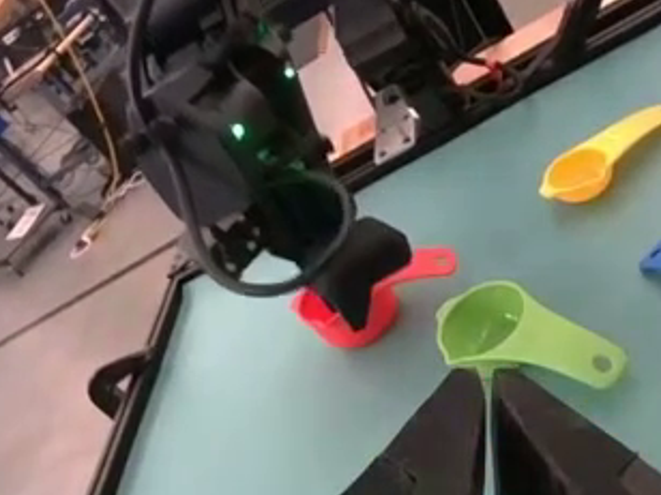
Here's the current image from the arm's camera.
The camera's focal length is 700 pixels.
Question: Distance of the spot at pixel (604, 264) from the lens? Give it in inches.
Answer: 18.0 in

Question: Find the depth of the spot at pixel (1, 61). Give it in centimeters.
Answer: 412.1 cm

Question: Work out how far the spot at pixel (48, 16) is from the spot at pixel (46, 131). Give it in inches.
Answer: 31.0 in

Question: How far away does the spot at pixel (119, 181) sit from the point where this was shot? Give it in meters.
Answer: 4.433 m

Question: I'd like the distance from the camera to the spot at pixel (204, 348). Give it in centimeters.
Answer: 72.2 cm

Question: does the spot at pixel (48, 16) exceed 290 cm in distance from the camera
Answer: yep

